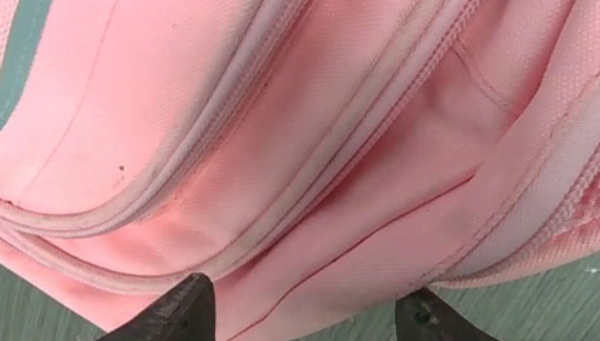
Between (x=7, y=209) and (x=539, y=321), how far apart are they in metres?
0.171

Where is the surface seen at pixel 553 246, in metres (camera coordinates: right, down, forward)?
(0.054, 0.016, 0.129)

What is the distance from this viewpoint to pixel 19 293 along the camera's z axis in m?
0.308

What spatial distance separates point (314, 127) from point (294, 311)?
0.164ft

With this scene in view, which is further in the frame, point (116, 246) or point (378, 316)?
point (378, 316)

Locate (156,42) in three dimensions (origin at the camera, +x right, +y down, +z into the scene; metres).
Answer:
(-0.032, -0.028, 0.138)

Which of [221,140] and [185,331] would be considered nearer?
[185,331]

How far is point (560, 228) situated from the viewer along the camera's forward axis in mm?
125

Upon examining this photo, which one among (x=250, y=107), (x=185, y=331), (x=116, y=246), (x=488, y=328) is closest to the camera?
(x=185, y=331)

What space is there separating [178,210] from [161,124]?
0.030 metres

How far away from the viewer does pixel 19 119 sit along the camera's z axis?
0.164 meters

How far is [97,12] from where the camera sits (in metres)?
0.143

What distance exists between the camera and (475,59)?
130 millimetres

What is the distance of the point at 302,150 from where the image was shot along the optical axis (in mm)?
146

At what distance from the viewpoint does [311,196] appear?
0.488 ft

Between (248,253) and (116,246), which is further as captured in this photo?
(116,246)

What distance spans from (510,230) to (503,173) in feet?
0.039

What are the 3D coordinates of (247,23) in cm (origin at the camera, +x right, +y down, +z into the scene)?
(-1.1, -3.0, 13.0)

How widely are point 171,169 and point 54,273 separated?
8.2cm

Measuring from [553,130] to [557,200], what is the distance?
0.015 metres

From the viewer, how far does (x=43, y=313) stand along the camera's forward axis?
0.305 m

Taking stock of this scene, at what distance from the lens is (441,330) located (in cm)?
10.4

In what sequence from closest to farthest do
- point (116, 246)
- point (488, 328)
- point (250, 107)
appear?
point (250, 107), point (116, 246), point (488, 328)
